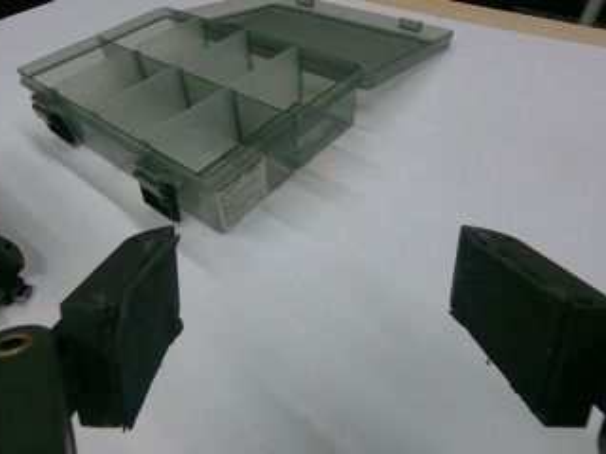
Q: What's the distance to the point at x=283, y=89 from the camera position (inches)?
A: About 10.8 in
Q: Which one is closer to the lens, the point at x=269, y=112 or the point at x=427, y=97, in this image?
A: The point at x=269, y=112
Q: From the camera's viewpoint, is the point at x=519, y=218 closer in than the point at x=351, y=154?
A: Yes
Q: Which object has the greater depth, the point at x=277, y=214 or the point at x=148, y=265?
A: The point at x=277, y=214
